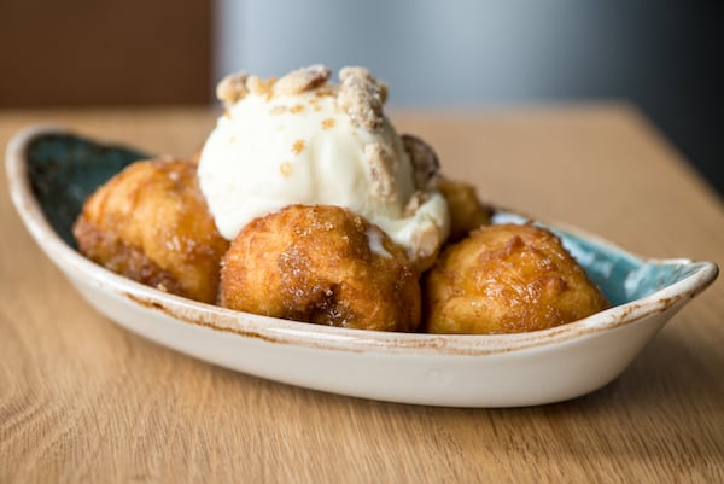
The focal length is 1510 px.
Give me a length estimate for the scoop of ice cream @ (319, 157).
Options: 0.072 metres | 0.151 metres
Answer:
0.072 metres
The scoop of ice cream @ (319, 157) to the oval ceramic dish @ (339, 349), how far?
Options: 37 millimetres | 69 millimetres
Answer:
69 millimetres
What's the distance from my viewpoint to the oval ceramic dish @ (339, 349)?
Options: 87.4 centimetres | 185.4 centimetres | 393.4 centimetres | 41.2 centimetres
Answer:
41.2 centimetres
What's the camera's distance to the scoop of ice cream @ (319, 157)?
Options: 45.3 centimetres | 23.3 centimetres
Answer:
45.3 centimetres
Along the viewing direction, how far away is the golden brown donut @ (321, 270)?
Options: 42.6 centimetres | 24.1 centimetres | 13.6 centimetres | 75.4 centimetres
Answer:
42.6 centimetres
